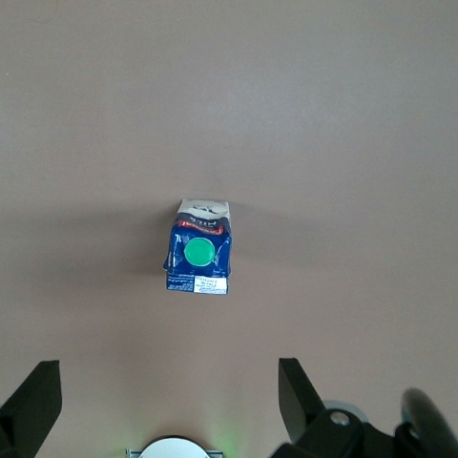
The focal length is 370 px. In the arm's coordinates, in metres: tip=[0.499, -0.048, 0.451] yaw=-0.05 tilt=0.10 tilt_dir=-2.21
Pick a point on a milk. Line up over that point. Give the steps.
Milk: at (198, 252)
Spot straight below the gripper: (194, 238)
Offset right in the picture ≈ 0.006 m
Offset up in the picture ≈ -0.014 m
Picture right, in the arm's axes = (cos(yaw), sin(yaw)) = (cos(-0.05), sin(-0.05)) = (0.999, -0.050)
Picture up, in the arm's axes = (-sin(yaw), cos(yaw)) = (0.050, 0.999)
Move = offset right · picture right + offset up · picture up = 0.006 · (0.999, -0.050) + (-0.014) · (0.050, 0.999) = (0.005, -0.014) m
Target = tip + move = (0.499, -0.048) + (0.005, -0.014) = (0.504, -0.062) m
Length of the move = √(0.005² + (-0.014)²) = 0.015 m
Lined up before the move (within 0.02 m)? 0.015 < 0.02, so yes
